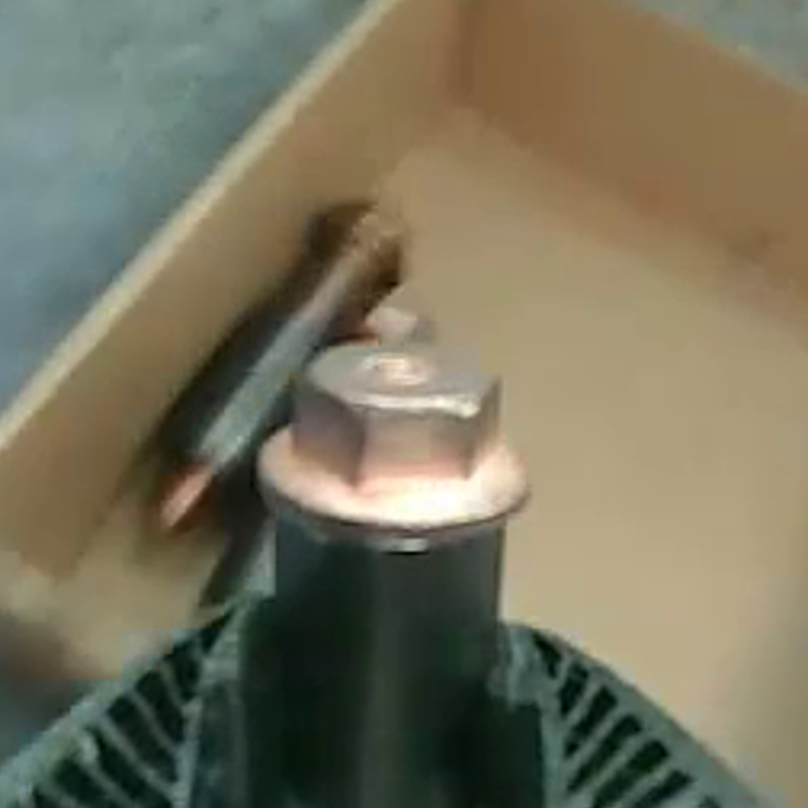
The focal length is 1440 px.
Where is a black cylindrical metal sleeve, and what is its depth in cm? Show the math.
Pixel: (376, 642)
Opposite edges: (273, 714), (478, 724)
Size in the image = √((478 − 273)² + (724 − 714)²) = 205 px
Real size ≈ 1.7 cm
Depth = focal length × real size ÷ size in the image = 1440 × 1.7 ÷ 205 = 11.9 cm
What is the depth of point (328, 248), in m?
0.28
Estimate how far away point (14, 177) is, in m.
0.30
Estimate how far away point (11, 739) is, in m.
0.24
